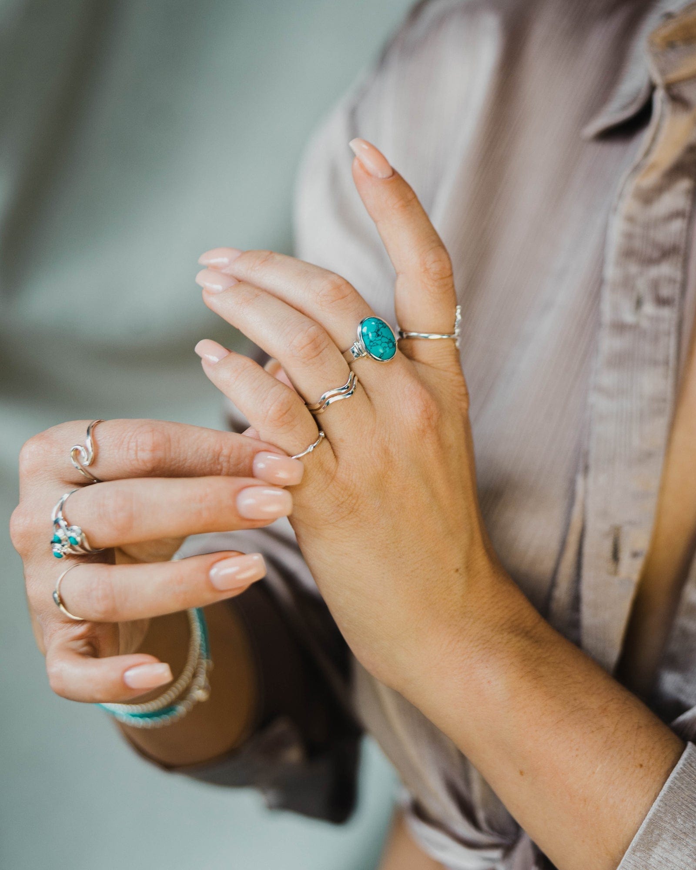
Between the silver ring seen at (68,533) and the surface at (281,737), the one that comes first in depth is the silver ring seen at (68,533).
From where the picture was taken, the thin silver band ring seen at (437,334) is about 10 inches away.
Of the surface at (601,266) and the surface at (214,492), the more distant from the viewpoint is the surface at (601,266).
The surface at (376,509) is at a depth of 10 inches.
